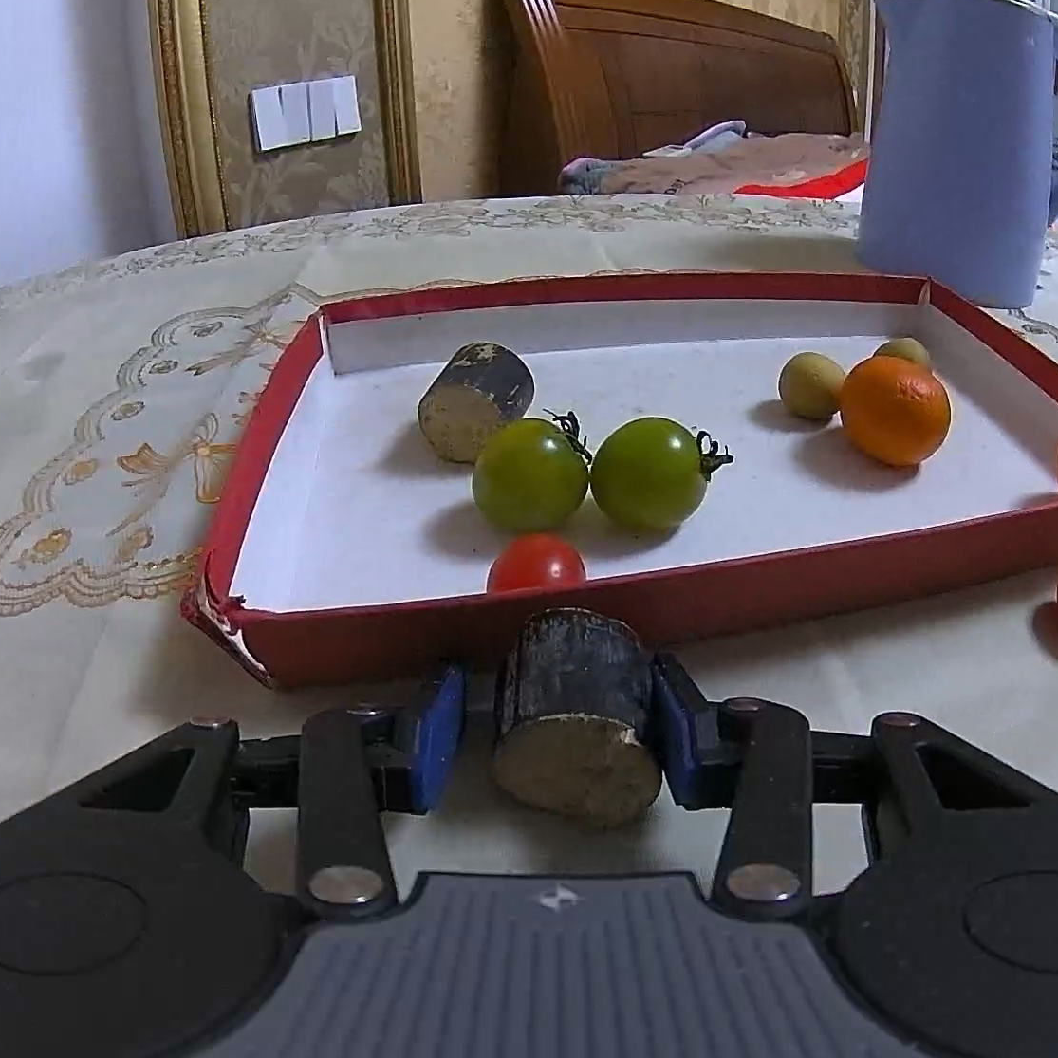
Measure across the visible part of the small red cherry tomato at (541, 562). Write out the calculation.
Physical span ~ 2.3 cm
Endpoints: (492, 565), (582, 560)
Span in the image = sqrt((582 - 492)**2 + (565 - 560)**2) = 90 px
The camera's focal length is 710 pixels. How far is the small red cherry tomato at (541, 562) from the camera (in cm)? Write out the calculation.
Depth = focal length * physical span / span in the image = 710 * 2.3 / 90 = 18.1 cm
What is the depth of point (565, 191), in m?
1.154
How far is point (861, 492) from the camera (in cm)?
23.7
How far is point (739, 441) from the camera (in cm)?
26.4
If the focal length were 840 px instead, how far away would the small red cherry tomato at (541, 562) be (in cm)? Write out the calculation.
Depth = focal length * physical span / span in the image = 840 * 2.3 / 90 = 21.5 cm
